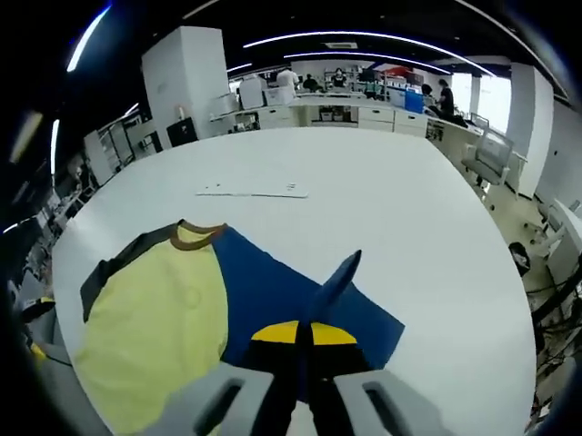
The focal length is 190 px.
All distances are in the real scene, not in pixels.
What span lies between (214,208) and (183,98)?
2.55 meters

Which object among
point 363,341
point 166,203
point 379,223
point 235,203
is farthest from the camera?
point 166,203

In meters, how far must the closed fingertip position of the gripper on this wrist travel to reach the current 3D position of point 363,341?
0.07

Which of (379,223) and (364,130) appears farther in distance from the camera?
(364,130)

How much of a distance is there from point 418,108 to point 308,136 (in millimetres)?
1916

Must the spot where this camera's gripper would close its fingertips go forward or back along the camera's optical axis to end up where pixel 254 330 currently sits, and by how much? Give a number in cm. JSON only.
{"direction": "forward", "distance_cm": 6.1}

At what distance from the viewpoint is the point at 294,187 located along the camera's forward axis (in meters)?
0.41

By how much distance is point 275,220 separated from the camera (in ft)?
1.09

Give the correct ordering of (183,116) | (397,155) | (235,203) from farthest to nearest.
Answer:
(183,116) > (397,155) > (235,203)

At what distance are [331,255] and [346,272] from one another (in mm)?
123

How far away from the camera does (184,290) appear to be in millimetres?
230

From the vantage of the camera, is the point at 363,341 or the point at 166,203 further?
the point at 166,203

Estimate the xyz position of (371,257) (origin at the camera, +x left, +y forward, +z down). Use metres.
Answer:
(-0.100, 0.255, 0.034)

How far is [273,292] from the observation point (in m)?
0.22

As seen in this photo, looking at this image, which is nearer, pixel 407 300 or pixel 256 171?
pixel 407 300

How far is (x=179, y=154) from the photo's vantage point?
82.1 centimetres

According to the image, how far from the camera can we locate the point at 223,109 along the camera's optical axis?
1.92m

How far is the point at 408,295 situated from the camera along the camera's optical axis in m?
0.20

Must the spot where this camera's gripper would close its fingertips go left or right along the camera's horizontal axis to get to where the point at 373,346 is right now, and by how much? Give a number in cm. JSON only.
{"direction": "right", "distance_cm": 5.9}

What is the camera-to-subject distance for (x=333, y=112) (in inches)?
149.06

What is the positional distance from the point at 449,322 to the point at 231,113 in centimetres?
264.5

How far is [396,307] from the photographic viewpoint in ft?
0.65

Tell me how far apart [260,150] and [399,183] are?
0.47 m

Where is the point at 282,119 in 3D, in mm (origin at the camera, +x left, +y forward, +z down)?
(205, 1901, -1300)

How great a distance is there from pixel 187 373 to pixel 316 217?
30.5 cm

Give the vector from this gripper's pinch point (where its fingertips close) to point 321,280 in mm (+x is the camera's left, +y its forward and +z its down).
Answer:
(-16, 110, 4)

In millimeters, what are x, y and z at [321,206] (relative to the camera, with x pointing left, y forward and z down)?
(-39, 350, -49)
